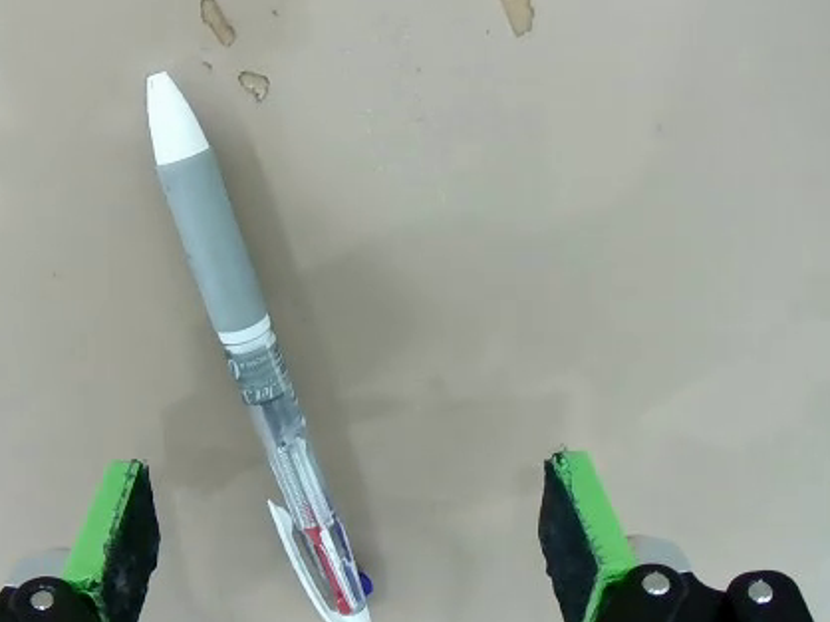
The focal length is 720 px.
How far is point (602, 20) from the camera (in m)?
0.134
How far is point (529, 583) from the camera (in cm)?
18.1
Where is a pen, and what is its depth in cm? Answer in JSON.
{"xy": [310, 527], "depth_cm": 15.8}
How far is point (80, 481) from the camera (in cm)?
15.7
